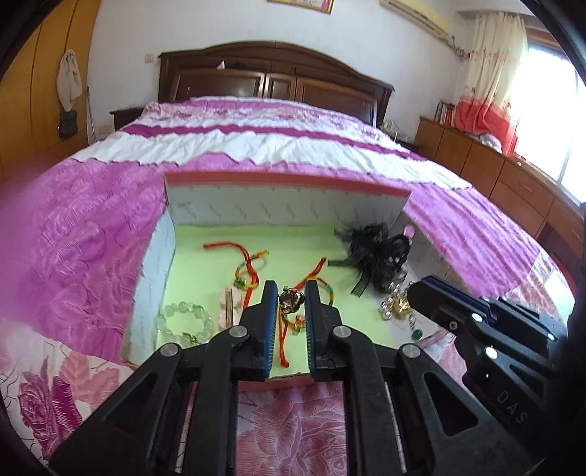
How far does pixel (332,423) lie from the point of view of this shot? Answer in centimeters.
About 10.9 centimeters
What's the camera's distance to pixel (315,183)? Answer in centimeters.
About 21.6 centimeters
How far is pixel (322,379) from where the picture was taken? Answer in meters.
About 0.065 meters
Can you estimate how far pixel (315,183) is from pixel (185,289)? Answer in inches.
About 6.2 inches
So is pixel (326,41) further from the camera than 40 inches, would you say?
Yes
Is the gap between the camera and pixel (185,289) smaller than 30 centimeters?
Yes
